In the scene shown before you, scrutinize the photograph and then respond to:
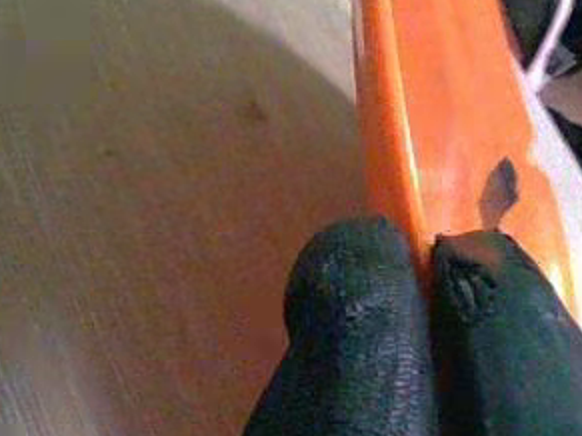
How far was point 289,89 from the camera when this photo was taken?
0.255 meters

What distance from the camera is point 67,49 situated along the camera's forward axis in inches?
7.37

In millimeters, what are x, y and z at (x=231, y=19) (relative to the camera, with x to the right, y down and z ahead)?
(-18, -61, 250)

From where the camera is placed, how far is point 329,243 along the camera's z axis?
0.081m

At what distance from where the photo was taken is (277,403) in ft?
0.225

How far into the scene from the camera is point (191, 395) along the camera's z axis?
0.163 m

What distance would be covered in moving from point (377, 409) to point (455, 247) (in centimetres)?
2.5

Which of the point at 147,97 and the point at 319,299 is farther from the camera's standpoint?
the point at 147,97

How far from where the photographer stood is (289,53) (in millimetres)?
268

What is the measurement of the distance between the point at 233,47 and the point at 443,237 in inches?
6.61

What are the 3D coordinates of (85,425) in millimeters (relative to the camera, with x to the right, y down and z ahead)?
(-35, 35, 142)

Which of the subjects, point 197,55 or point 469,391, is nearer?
point 469,391

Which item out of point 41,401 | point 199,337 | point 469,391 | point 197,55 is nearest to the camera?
point 469,391

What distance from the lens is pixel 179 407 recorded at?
0.523 feet

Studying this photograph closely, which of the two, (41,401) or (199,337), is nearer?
(41,401)

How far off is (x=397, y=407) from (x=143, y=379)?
0.101 m

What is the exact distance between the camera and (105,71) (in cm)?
19.3

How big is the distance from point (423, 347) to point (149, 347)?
100 millimetres

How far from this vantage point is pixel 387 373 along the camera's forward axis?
0.065m

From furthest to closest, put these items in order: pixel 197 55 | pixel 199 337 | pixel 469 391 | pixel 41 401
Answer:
pixel 197 55
pixel 199 337
pixel 41 401
pixel 469 391

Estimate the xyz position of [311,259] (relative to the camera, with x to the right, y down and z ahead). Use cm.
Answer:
(0.2, 0.4, 8.0)

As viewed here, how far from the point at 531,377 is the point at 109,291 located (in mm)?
109
